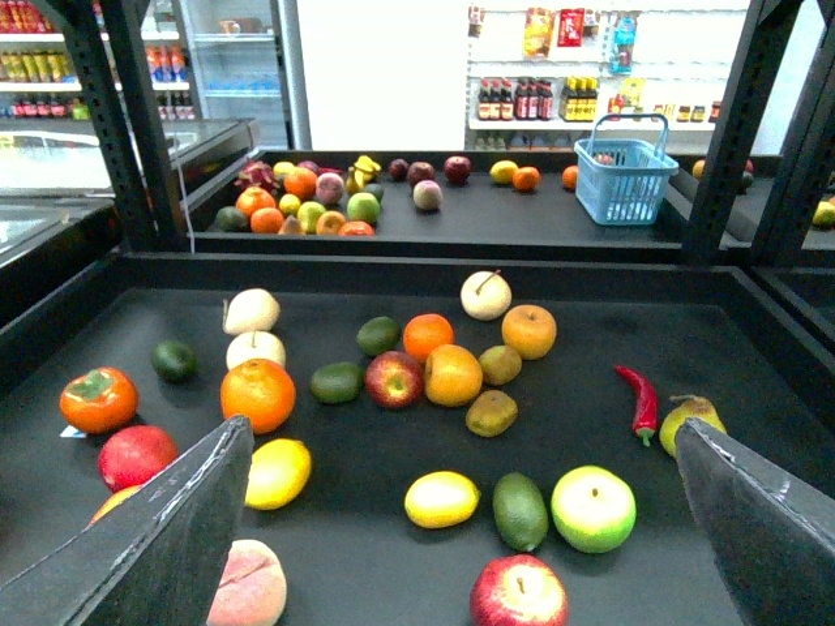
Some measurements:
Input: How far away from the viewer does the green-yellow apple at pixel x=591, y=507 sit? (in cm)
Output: Approx. 50.7 cm.
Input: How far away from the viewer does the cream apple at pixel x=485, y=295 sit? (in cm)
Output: Approx. 89.9 cm.
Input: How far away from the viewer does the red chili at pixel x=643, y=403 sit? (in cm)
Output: Approx. 69.1 cm.
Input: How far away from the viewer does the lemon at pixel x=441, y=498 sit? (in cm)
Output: Approx. 53.8 cm.
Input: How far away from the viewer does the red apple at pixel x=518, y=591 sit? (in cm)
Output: Approx. 42.7 cm.
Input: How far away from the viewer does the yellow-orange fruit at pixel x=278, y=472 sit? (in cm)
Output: Approx. 56.1 cm.
